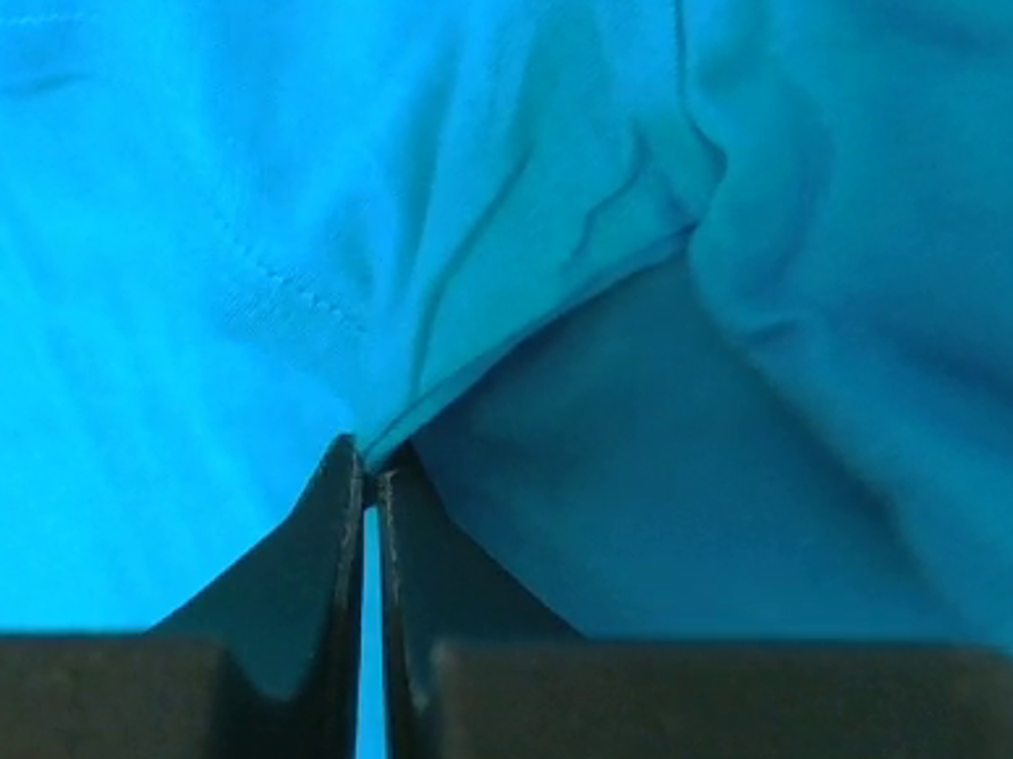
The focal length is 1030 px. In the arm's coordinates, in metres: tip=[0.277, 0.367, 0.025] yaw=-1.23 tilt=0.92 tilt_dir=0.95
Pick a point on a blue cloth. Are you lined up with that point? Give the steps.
Blue cloth: pixel (658, 103)
Where the gripper would land if lowered vertically: (387, 452)
Gap right in the image: about 0.042 m
Gap up in the image: about 0.049 m
Image right, in the arm's axes = (cos(yaw), sin(yaw)) = (cos(-1.23), sin(-1.23)) = (0.334, -0.942)
Image up, in the arm's axes = (-sin(yaw), cos(yaw)) = (0.942, 0.334)
Move = gap right * image right + gap up * image up = 0.042 * (0.334, -0.942) + 0.049 * (0.942, 0.334) = (0.060, -0.023) m
Goal = tip + move = (0.277, 0.367) + (0.060, -0.023) = (0.337, 0.344) m
Length of the move = sqrt(0.060^2 + (-0.023)^2) = 0.064 m
Lined up (within 0.02 m)? 0.064 >= 0.02, so no
